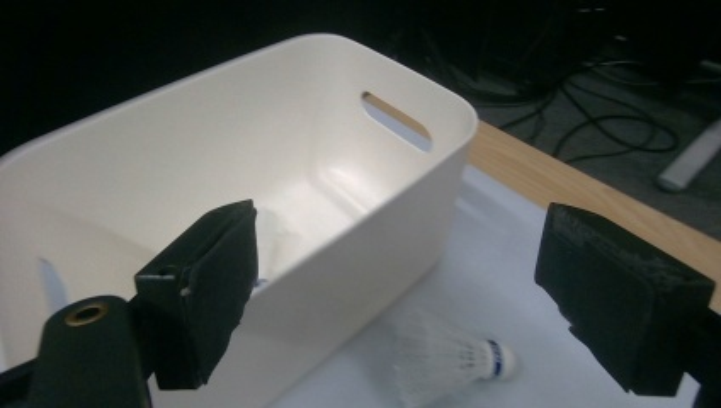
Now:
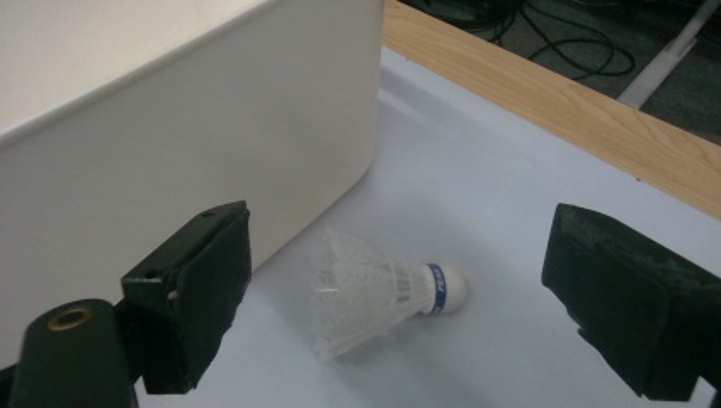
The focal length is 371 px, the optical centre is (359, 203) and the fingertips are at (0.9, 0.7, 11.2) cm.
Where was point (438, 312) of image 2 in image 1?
[495, 378]
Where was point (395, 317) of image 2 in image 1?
[462, 379]
